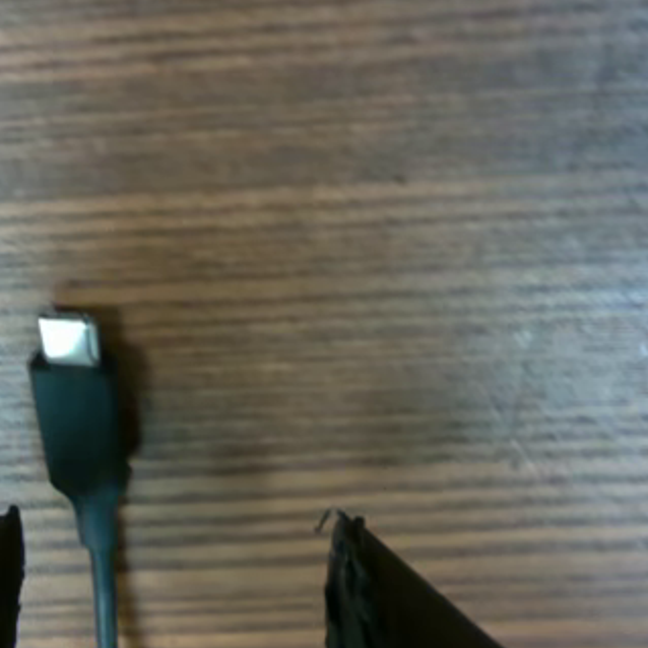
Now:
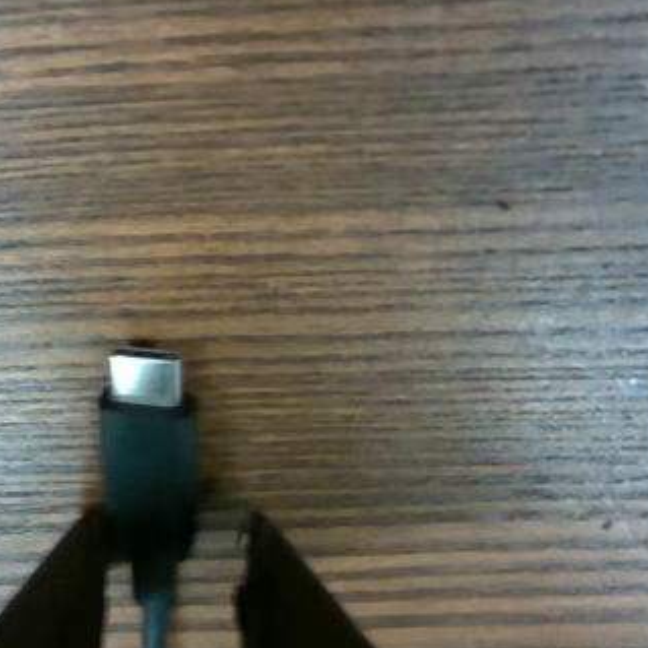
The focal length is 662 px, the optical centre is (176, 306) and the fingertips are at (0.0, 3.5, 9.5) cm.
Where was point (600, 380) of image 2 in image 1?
[499, 335]
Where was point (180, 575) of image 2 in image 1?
[124, 520]
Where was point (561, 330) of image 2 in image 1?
[460, 290]
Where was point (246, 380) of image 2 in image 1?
[184, 341]
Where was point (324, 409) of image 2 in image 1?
[255, 366]
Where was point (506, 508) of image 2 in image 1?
[425, 452]
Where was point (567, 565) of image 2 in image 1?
[483, 502]
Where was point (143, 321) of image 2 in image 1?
[87, 290]
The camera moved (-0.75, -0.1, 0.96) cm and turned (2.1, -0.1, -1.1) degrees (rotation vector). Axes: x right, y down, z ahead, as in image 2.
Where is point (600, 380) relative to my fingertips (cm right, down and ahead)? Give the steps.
Same point in image 1: (499, 335)
Lens distortion: small
Corrected for the turn = (499, 335) rotated by (-2.1, 0.1, 1.1) degrees = (500, 366)
Parallax in x = 500 - 600 = -100 px
Pixels from centre = 500 - 176 = 324 px
Depth = (focal length * move right - pixels from centre * move ahead) / parallax = (662 * (-0.75) - 324 * 0.96) / (-100) = (-496.5 - 311.04) / (-100) = -807.54 / (-100) = 8.1 cm
Right of the camera = (x - centre x) * depth / focal length = (600 - 176) * 8.1 / 662 = 5.2 cm
Down from the camera = (y - centre y) * depth / focal length = (380 - 306) * 8.1 / 662 = 0.9 cm
Offset = (right, down, depth) - fingertips = (5.2, 0.9, 8.1) - (0.0, 3.5, 9.5) = (5.2, -2.6, -1.4) cm
Between the fingers? no
